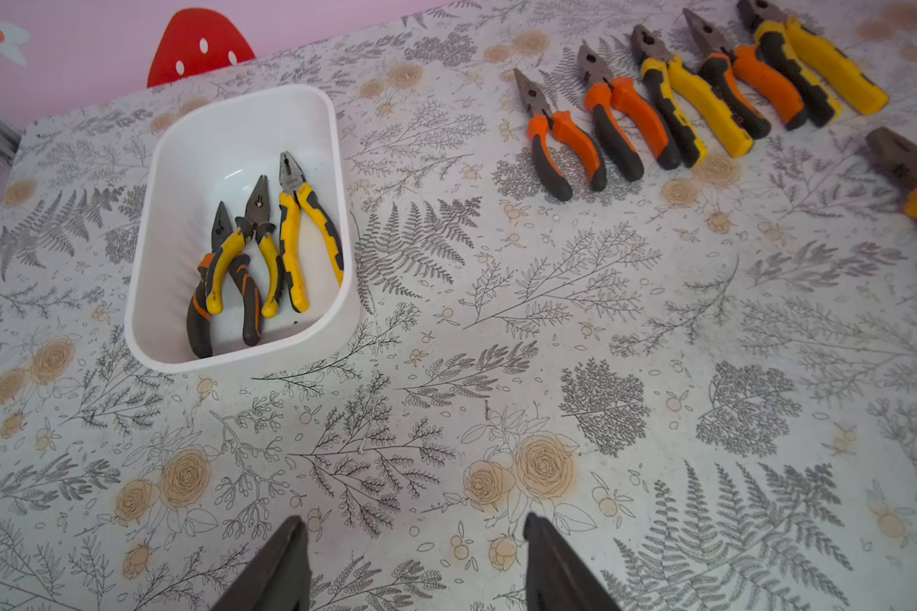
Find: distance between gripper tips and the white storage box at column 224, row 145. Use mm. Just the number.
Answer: 365
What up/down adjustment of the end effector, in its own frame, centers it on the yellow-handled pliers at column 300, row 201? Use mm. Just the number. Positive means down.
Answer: -32
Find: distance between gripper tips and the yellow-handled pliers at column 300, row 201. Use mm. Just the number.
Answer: 300
